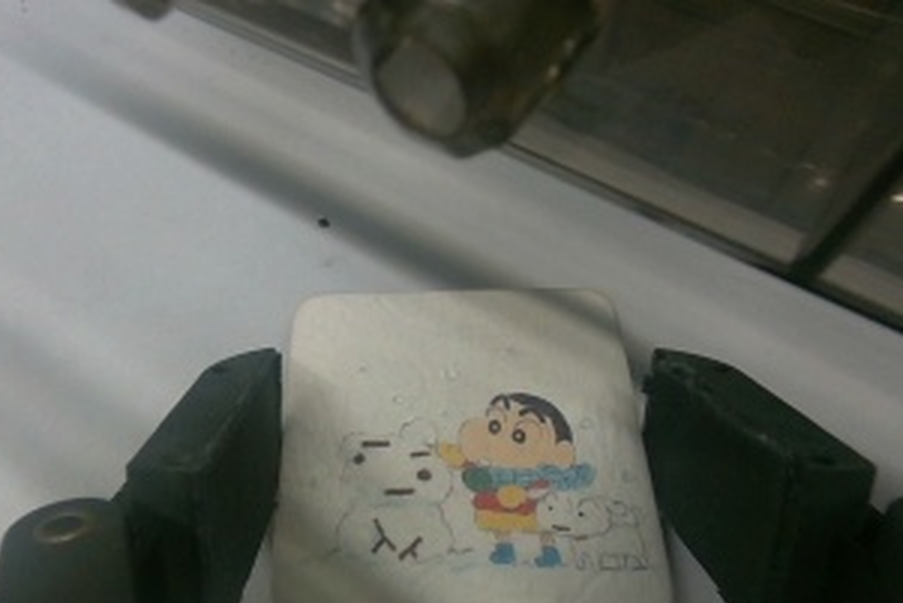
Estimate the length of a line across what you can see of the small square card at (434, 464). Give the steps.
True span ≈ 4.8 cm
Edges: (283, 467), (643, 460)
Span in the image = √((643 − 283)² + (467 − 460)²) = 360 px
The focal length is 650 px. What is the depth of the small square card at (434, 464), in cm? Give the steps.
Depth = focal length × true span / span in the image = 650 × 4.8 / 360 = 8.7 cm
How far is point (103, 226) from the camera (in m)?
0.13
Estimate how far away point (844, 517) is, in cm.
6.5
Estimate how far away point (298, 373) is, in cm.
9.4
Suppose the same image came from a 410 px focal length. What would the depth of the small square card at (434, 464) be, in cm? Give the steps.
Depth = focal length × true span / span in the image = 410 × 4.8 / 360 = 5.5 cm
